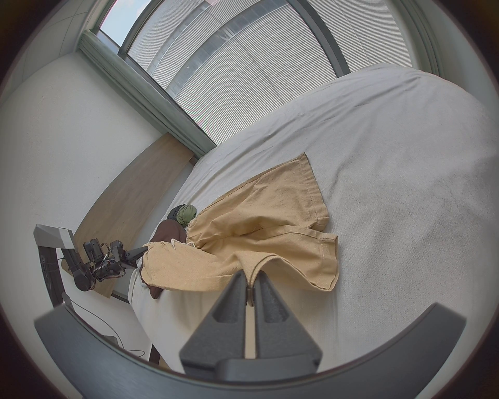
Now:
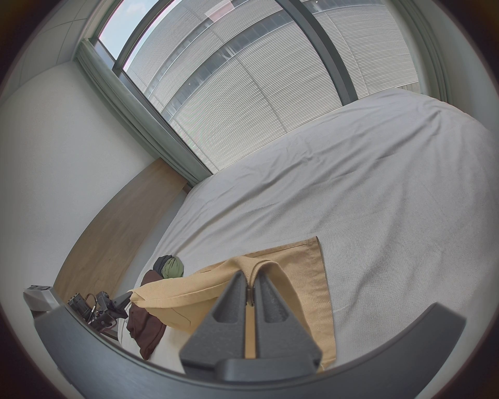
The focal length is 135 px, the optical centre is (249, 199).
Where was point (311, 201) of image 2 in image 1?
[301, 138]
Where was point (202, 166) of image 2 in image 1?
[208, 139]
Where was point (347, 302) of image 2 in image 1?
[330, 183]
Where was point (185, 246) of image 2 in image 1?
[197, 195]
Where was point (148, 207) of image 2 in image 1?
[159, 175]
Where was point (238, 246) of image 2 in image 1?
[244, 178]
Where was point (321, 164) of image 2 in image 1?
[310, 117]
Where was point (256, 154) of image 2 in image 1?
[258, 122]
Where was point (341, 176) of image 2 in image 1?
[325, 120]
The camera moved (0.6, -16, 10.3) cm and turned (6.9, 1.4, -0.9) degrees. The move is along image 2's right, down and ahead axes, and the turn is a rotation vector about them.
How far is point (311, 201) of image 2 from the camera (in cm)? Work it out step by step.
In image 1: (301, 138)
Lens distortion: too large to triangulate
Depth ~ 34.0 cm
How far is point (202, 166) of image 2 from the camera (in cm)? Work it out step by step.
In image 1: (208, 139)
Lens distortion: small
Corrected for the turn = (208, 139) rotated by (-6.9, -1.4, 0.9) degrees = (207, 157)
Disparity in y = 157 - 166 = -9 px, too small to triangulate
Depth ~ 124.8 cm
